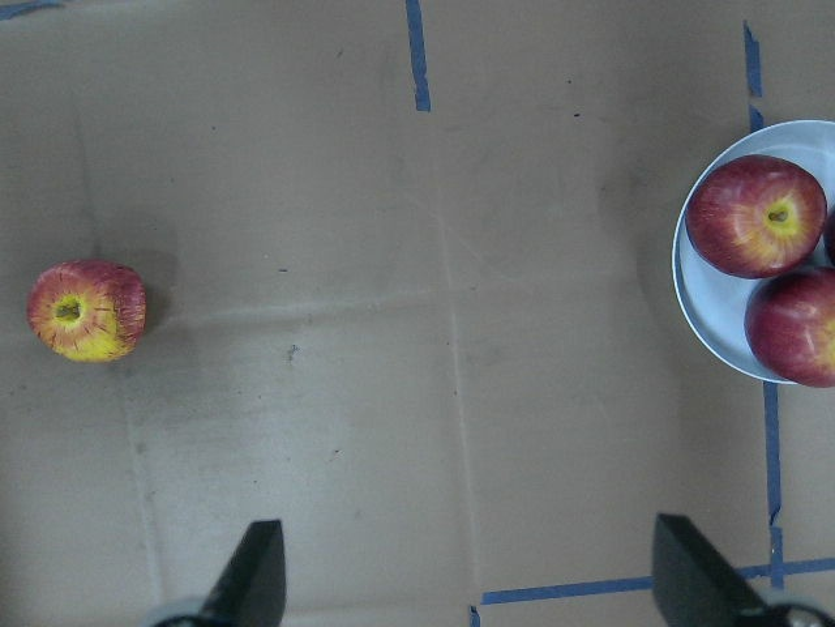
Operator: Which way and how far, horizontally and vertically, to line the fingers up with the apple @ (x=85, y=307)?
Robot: Left 8.9 in / up 1.6 in
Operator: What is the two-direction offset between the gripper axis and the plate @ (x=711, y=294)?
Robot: Right 7.7 in / up 1.8 in
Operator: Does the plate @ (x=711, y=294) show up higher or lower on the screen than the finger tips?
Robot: Higher
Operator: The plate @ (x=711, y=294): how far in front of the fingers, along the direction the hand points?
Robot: 10.9 in
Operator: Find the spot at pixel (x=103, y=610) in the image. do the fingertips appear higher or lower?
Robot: Higher
